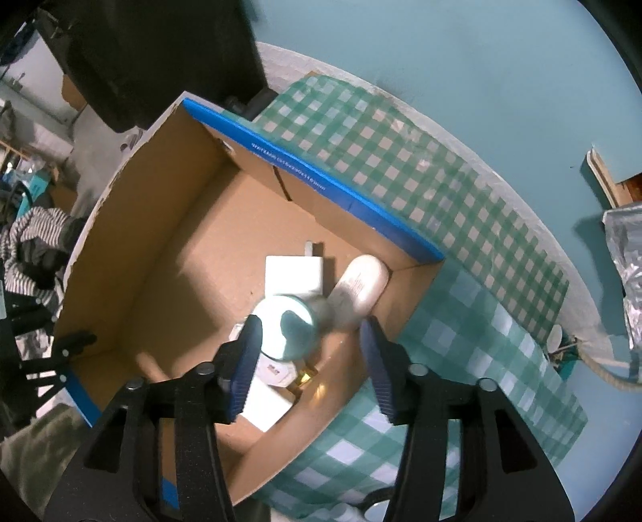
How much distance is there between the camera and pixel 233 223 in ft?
0.814

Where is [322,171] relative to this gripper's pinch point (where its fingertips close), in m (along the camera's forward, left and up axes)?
(0.006, -0.005, 0.087)

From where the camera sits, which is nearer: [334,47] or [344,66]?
[334,47]

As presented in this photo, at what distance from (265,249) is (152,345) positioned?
0.597 feet

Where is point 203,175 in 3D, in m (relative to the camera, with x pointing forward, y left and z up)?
(0.238, 0.116, 0.091)

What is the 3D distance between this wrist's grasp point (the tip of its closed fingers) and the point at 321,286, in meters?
0.082

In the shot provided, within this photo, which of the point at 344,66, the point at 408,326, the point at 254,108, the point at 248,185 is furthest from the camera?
the point at 254,108

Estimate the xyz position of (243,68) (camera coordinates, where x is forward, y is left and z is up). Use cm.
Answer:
(70.1, 25.4, 72.3)

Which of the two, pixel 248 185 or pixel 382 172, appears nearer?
pixel 248 185

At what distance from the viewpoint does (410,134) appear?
23.28 inches

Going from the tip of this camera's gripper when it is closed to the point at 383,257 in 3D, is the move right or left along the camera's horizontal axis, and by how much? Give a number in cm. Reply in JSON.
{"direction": "right", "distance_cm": 6.0}

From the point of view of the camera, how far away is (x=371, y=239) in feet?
0.577

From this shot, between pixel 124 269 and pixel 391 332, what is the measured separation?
0.251 metres

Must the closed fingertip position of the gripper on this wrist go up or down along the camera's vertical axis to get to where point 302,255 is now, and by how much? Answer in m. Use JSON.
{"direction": "up", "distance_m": 0.041}

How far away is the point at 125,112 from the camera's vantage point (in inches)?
22.42

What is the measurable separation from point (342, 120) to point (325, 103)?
8.1 centimetres

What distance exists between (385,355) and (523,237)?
0.772m

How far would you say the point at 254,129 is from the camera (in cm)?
26.0

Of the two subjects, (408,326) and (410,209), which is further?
(410,209)

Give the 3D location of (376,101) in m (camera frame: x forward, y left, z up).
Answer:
(0.604, -0.191, 0.465)

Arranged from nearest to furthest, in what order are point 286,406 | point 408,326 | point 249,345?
point 249,345, point 286,406, point 408,326

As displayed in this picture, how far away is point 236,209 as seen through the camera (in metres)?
0.250

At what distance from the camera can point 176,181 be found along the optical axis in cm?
20.8

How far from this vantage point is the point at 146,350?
0.779 ft

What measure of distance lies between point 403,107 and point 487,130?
0.253m

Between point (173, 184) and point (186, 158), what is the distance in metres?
0.028

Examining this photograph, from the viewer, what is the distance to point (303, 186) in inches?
6.81
